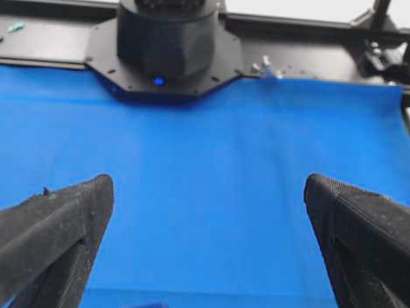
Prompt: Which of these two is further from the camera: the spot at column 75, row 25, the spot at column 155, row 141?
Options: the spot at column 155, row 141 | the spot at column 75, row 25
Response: the spot at column 75, row 25

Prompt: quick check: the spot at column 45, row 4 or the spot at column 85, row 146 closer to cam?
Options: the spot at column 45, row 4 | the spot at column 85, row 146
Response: the spot at column 85, row 146

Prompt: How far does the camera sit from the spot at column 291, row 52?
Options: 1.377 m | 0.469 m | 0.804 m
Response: 0.804 m

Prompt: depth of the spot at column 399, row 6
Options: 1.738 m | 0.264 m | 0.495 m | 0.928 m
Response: 0.928 m

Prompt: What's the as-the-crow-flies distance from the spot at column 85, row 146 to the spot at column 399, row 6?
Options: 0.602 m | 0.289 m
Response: 0.602 m

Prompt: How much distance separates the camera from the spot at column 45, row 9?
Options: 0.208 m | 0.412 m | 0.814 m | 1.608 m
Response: 0.814 m

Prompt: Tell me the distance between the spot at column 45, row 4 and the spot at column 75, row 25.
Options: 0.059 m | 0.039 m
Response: 0.059 m

